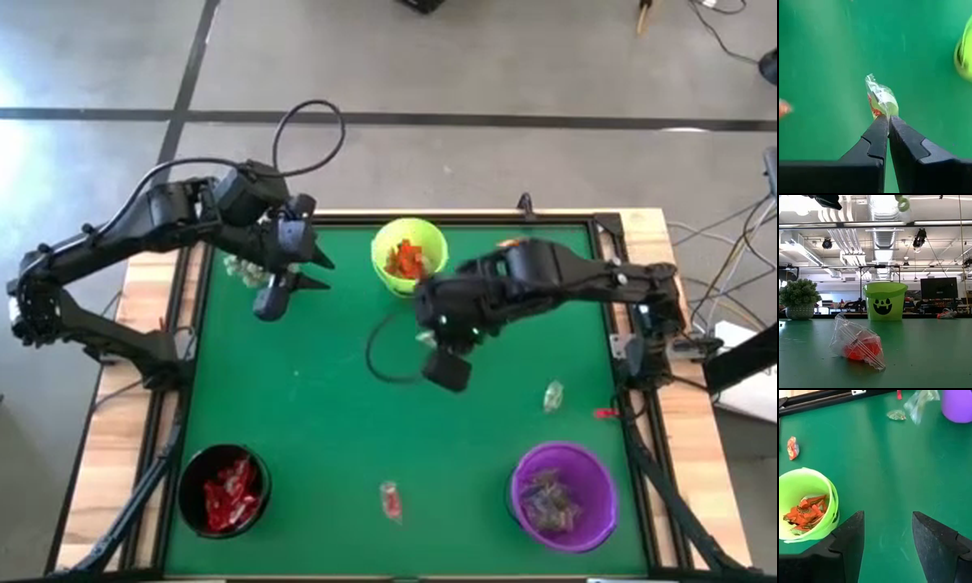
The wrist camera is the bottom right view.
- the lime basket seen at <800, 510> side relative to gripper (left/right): left
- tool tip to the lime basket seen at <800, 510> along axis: 10 inches
